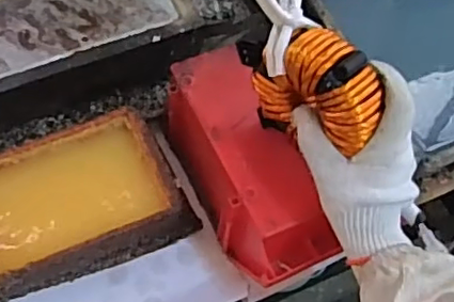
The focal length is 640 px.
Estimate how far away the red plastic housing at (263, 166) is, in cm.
64.0
